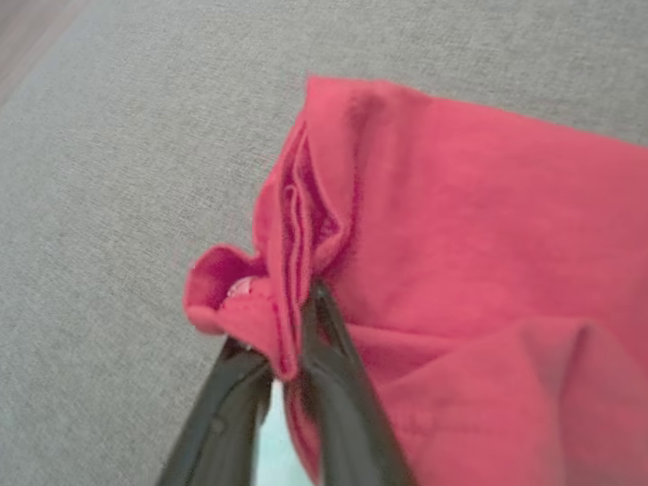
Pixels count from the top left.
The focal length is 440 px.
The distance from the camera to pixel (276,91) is 22.9 cm.
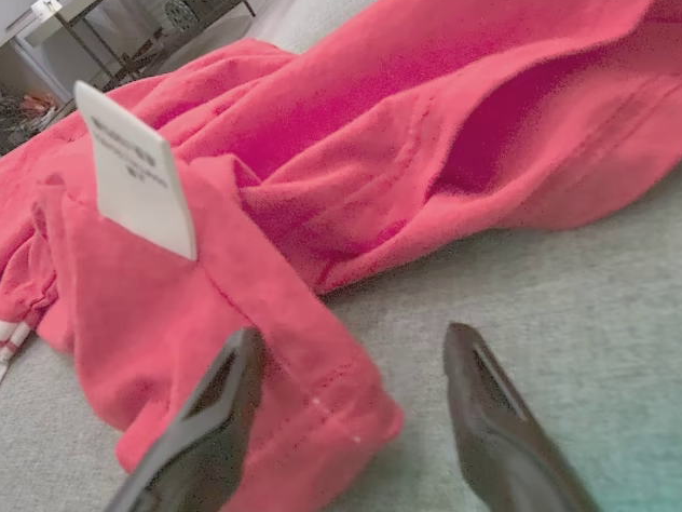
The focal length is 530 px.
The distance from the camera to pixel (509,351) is 10.7 cm.
